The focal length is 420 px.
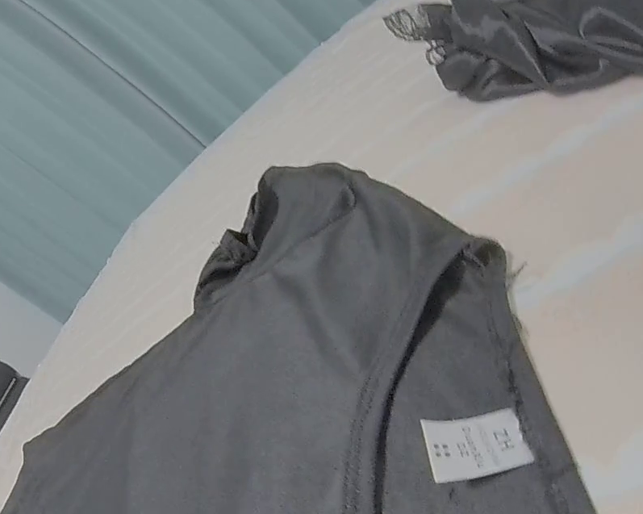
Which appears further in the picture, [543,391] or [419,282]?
[419,282]

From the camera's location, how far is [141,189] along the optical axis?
6.100 ft

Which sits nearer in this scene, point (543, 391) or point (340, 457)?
point (543, 391)

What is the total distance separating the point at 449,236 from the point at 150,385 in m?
0.255

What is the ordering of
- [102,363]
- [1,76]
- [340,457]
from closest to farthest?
[340,457]
[102,363]
[1,76]

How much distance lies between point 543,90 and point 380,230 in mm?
137

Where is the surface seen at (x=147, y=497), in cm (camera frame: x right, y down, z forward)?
(-9.9, 13.8, 20.2)

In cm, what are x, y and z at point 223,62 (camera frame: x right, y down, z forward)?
(-32.4, -73.8, 155.8)

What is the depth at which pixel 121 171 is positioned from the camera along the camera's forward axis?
1807mm

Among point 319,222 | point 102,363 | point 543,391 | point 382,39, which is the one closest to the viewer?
point 543,391

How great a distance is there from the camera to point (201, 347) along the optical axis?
298 mm

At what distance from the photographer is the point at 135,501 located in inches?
8.07

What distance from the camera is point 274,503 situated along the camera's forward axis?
148mm

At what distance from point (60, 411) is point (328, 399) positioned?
52.0cm

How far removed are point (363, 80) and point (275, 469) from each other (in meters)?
0.498

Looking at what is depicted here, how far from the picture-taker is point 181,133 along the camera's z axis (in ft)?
5.632

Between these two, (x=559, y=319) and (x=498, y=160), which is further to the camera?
(x=498, y=160)

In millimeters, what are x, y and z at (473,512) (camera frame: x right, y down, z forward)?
(48, 69, 106)

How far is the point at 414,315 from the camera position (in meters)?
0.176

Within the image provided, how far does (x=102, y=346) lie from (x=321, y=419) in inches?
20.13

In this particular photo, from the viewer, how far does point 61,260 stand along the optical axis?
2.076m

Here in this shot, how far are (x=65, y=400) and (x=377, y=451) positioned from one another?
561 mm

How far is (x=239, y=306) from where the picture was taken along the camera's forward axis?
0.305 meters
